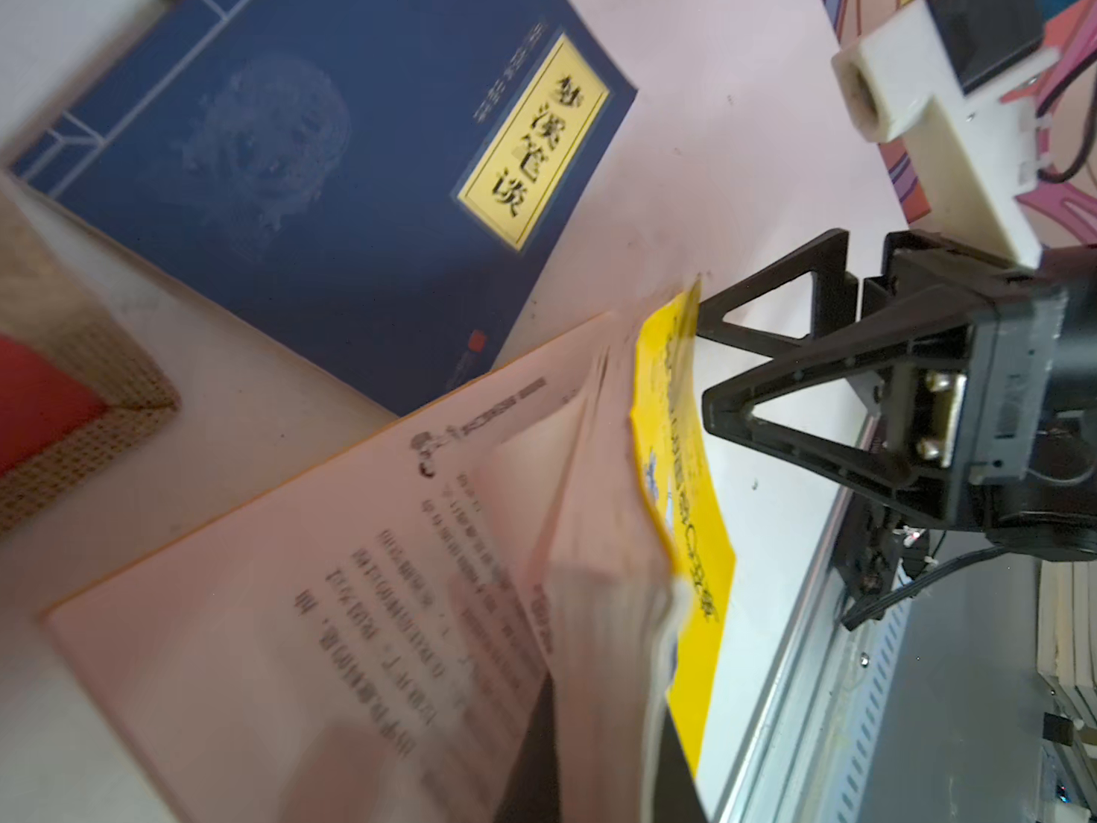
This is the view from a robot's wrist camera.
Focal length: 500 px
[request] Hey, can you tell me if the yellow title label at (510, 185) is wider than 1.6 cm?
[a] No
[b] Yes
[reply] b
[request] I need the yellow title label at the navy book. Do I move it left or right in the picture?
[a] left
[b] right
[reply] a
